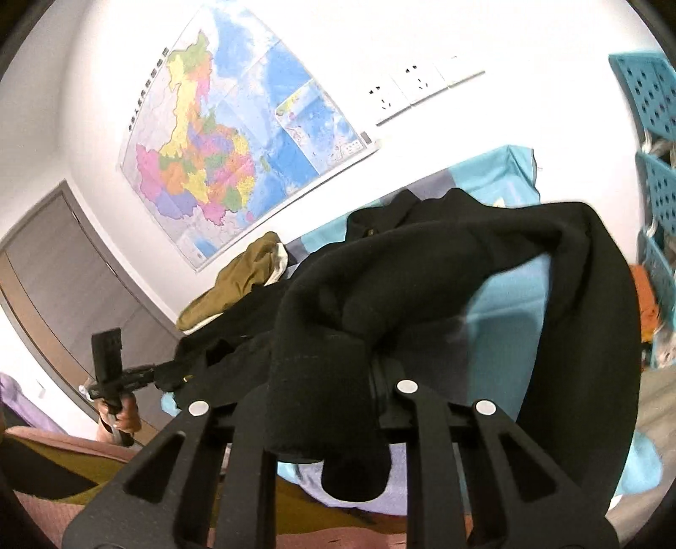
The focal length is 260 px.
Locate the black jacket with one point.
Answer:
[423,254]

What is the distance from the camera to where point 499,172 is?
1.329 ft

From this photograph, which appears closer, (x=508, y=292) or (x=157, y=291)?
(x=508, y=292)

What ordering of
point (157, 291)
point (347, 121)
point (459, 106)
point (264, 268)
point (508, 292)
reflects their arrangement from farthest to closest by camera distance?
point (157, 291) → point (264, 268) → point (347, 121) → point (459, 106) → point (508, 292)

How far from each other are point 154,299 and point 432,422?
187.7 centimetres

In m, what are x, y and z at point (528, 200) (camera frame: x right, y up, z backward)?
(0.276, 0.114, -0.287)

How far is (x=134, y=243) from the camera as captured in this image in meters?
1.114

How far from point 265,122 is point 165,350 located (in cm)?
166.0

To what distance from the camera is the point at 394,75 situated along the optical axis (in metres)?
0.366

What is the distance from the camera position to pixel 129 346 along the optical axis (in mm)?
1266

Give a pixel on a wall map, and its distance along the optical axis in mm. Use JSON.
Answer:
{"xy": [220, 148], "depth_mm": 587}

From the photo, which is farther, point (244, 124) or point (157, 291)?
point (157, 291)

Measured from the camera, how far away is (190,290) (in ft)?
3.914

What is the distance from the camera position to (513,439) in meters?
0.049

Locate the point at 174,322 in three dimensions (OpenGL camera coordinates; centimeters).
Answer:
(-113.9, -30.2, -155.8)

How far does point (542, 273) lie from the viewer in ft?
0.659

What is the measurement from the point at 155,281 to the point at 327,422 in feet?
5.499

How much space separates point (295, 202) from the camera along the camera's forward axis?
64.3 centimetres

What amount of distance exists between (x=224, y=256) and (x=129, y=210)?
0.642m
